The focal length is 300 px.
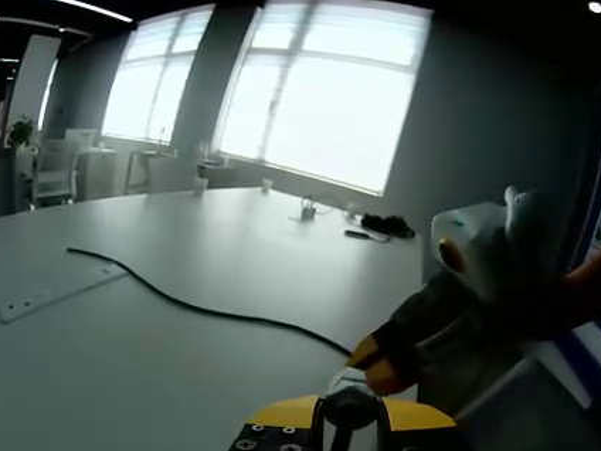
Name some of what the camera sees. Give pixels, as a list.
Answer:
- white cable gland [346, 380]

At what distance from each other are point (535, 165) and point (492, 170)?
0.362 m

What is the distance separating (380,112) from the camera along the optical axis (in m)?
2.343

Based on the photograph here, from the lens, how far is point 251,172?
2.908 metres

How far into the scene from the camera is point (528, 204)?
0.498 feet

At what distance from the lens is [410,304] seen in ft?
0.774

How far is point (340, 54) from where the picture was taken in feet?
8.037

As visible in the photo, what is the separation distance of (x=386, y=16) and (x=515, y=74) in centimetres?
125.3

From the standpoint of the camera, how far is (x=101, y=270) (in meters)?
0.518

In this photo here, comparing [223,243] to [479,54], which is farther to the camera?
[479,54]

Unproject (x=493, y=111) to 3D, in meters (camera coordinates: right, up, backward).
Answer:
(1.425, 0.940, -1.842)

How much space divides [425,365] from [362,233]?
4.142 ft

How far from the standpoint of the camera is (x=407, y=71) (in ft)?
7.203

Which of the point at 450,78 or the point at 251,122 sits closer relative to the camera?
the point at 450,78

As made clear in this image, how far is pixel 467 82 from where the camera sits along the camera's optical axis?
1919 mm

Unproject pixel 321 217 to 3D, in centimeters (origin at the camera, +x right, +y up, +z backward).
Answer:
(10.7, 4.1, -157.1)

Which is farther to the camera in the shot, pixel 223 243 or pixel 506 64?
pixel 506 64

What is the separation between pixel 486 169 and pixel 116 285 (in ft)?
7.579
